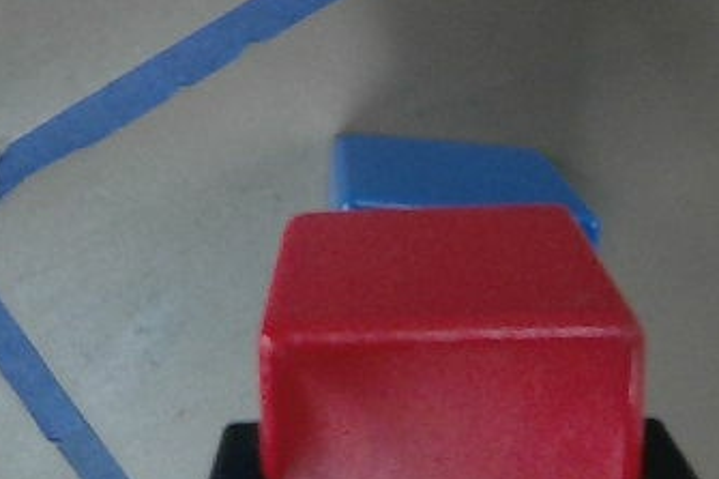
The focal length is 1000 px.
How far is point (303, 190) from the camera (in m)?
0.232
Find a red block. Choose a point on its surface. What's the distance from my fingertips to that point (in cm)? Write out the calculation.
Where the fingertips would meet: pixel (440, 473), depth: about 16.0 cm
Red block: pixel (456, 351), depth: about 12.8 cm
Ahead = object depth - fingertip depth = 12.8 - 16.0 = -3.2 cm
Right of the fingertips: about 0.0 cm
Down from the fingertips: about -2.7 cm
Straight-line distance = sqrt(ahead^2 + right^2 + down^2) = sqrt((-3.2)^2 + 0.0^2 + (-2.7)^2) = 4.2 cm
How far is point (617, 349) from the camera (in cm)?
12.8
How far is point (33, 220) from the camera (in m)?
0.231
